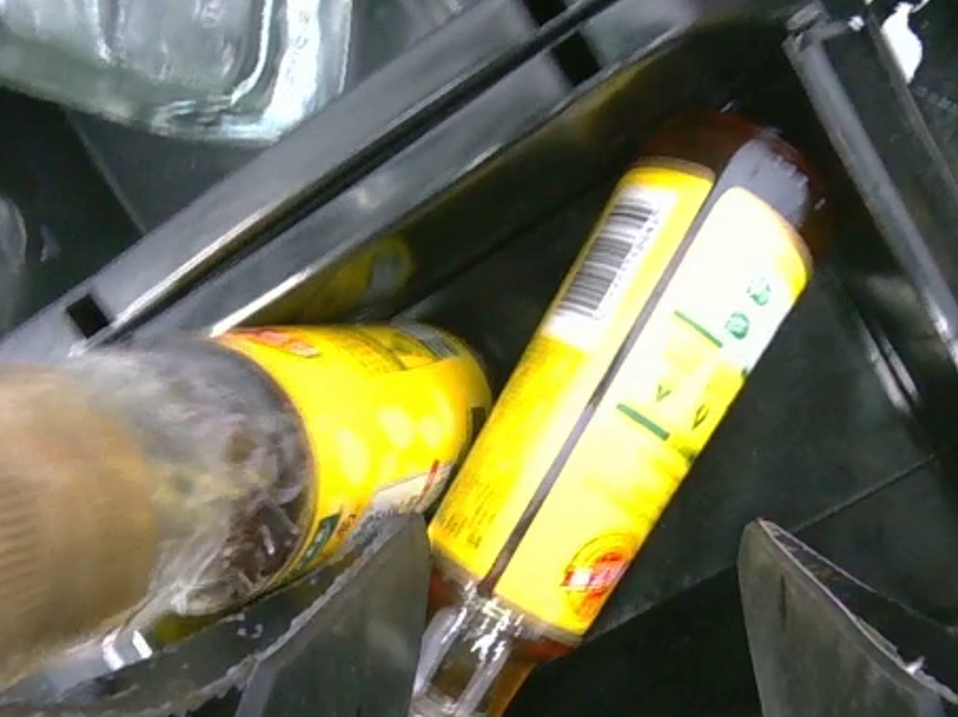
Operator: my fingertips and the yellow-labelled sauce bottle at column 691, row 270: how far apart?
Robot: 5.3 centimeters, roughly.
